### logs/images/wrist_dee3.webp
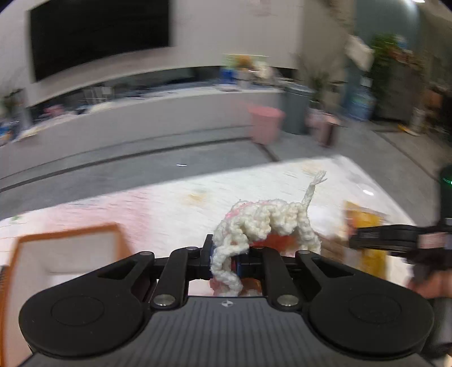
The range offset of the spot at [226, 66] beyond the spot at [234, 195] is 1093 millimetres.
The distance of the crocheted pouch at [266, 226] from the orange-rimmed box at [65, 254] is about 328 millimetres.
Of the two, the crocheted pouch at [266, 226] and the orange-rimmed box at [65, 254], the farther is the orange-rimmed box.
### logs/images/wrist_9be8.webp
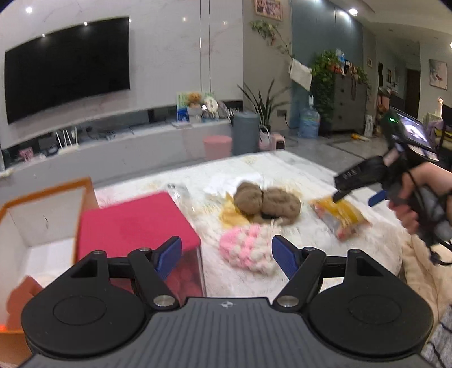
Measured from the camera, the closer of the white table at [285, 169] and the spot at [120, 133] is the white table at [285, 169].
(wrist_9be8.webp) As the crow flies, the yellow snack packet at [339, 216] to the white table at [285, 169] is 294 millimetres.
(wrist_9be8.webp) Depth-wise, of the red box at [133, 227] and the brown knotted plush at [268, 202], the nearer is the red box.
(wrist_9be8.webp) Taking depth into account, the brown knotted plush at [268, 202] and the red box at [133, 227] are 247 millimetres apart.
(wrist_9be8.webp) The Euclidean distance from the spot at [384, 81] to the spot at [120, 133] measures 5573 millimetres.
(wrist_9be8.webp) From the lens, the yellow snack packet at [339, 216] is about 342 millimetres away.
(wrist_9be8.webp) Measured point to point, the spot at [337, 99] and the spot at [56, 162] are 3282 millimetres apart.
